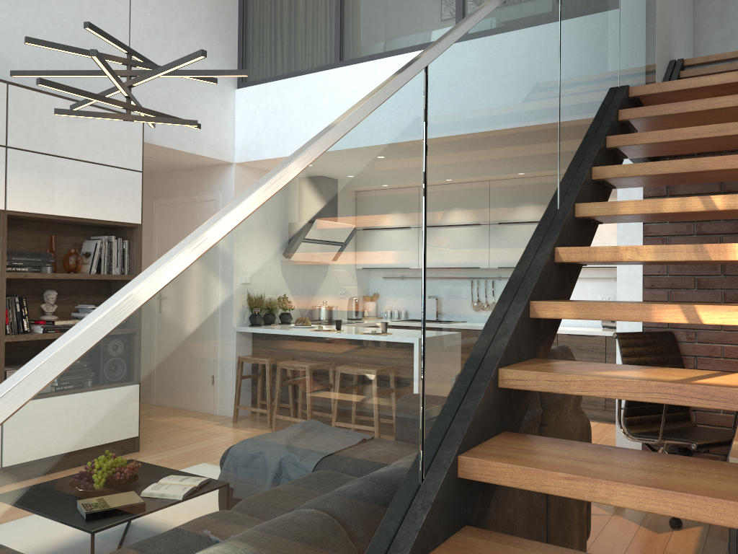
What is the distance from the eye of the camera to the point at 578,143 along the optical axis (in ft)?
8.35

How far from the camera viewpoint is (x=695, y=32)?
7.66 m

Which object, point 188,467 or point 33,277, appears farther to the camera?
point 33,277

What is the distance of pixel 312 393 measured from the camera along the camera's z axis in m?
1.08

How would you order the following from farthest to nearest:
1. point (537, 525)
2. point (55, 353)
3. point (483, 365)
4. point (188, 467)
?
point (537, 525), point (483, 365), point (188, 467), point (55, 353)

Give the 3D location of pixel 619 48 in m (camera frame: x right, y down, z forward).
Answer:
(1.26, -1.15, 3.22)

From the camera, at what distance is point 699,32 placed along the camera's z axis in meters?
7.63

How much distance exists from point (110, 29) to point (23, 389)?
16.4 ft

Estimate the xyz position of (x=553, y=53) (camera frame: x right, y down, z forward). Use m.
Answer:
(0.65, -0.79, 2.25)

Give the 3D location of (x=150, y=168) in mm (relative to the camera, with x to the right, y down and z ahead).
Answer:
(-2187, -1084, 6390)

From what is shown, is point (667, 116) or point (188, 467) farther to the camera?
point (667, 116)

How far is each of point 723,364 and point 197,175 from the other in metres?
4.82

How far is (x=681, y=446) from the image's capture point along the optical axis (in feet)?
12.0

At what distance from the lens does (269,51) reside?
5.91 meters

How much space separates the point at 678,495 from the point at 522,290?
0.82m

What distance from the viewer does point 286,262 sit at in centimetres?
102

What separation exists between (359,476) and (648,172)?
181 cm

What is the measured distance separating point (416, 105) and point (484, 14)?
1.62 ft

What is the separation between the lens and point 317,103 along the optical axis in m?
5.54

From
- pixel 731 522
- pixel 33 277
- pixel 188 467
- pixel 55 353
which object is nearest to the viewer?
pixel 55 353

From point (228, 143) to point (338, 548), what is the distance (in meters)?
5.30

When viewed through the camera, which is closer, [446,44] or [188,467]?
[188,467]

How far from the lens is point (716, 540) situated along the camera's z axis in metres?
3.20
